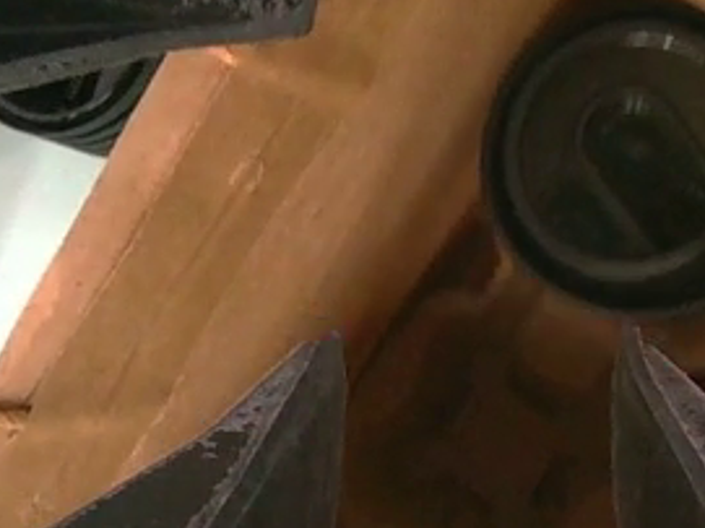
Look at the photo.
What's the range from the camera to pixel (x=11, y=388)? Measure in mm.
191 mm

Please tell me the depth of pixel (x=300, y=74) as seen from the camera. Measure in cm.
19.6 cm

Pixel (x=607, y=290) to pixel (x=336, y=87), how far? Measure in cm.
10.8 cm

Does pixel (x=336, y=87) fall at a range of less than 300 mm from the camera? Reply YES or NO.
YES

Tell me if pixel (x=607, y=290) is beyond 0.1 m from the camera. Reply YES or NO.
YES

